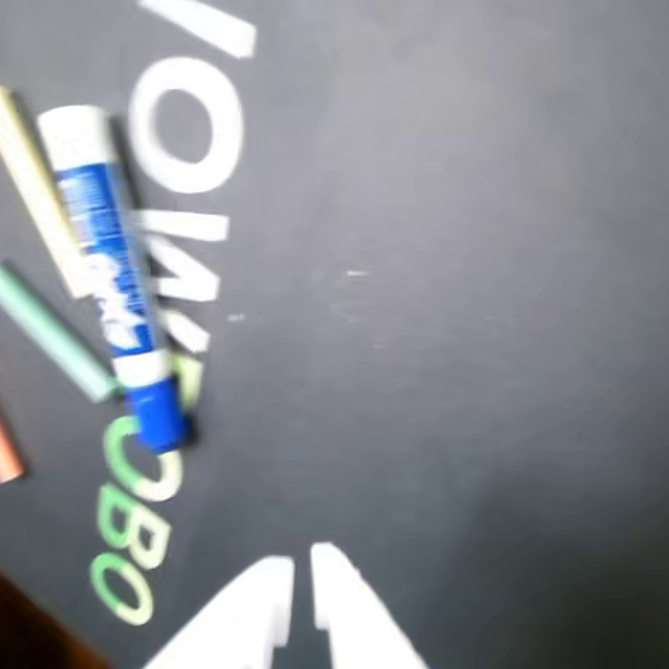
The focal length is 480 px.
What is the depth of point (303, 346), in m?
0.156
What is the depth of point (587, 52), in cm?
10.4
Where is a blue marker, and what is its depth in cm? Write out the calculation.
Location: (75, 133)
Endpoints: (68, 108), (174, 447)
Apparent size = √((174 - 68)² + (447 - 108)²) = 355 px
True size ≈ 11.8 cm
Distance = focal length × true size / apparent size = 480 × 11.8 / 355 = 16.0 cm
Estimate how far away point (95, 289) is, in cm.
16.6
